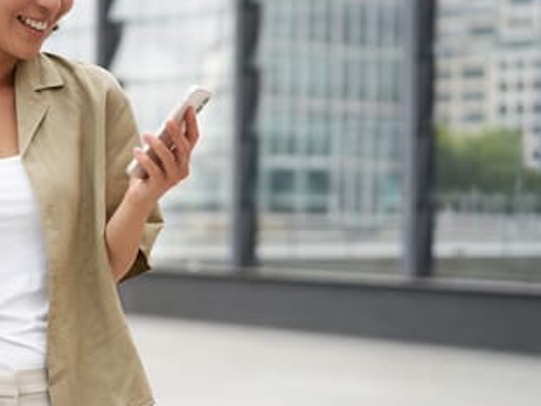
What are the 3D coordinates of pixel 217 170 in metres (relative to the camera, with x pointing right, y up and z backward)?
(-0.61, 0.37, -18.18)

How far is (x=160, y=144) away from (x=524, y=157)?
1373 centimetres

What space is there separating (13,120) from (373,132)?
14.5m

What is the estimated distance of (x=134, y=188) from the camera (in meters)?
2.09

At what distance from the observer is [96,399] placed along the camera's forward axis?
85.7 inches

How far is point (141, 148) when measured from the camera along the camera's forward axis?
2.13 meters

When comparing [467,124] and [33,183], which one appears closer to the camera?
[33,183]

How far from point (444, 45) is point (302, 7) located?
212 centimetres

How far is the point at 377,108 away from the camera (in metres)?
16.5

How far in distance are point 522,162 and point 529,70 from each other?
888 millimetres

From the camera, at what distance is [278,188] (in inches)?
687

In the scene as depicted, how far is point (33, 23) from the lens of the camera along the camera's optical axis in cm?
210

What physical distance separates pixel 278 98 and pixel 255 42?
719 millimetres

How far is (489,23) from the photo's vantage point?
51.1 feet

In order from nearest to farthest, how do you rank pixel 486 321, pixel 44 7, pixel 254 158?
pixel 44 7 < pixel 486 321 < pixel 254 158

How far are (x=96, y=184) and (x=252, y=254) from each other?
50.5 ft

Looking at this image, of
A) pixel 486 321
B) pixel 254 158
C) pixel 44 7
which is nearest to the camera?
pixel 44 7

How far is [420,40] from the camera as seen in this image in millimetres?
15937

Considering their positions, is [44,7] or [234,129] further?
[234,129]

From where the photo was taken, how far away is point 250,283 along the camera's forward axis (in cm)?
1675

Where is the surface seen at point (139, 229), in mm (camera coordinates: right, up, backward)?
(-180, -37, -2147)

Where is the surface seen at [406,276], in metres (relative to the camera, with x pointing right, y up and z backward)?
(1.33, -0.73, -15.68)
